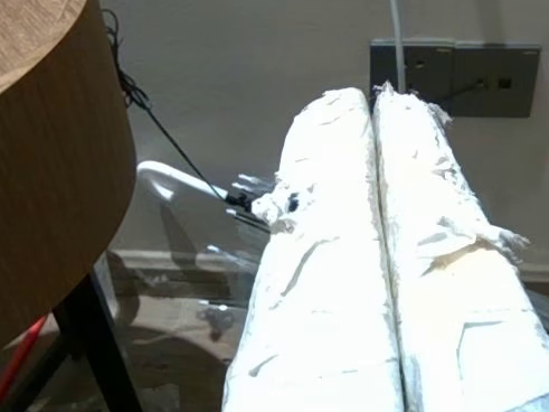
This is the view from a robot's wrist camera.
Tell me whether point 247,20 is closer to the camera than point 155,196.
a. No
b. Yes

b

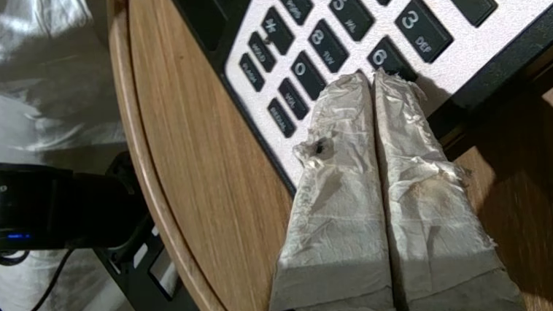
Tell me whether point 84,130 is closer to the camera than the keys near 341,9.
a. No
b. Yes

a

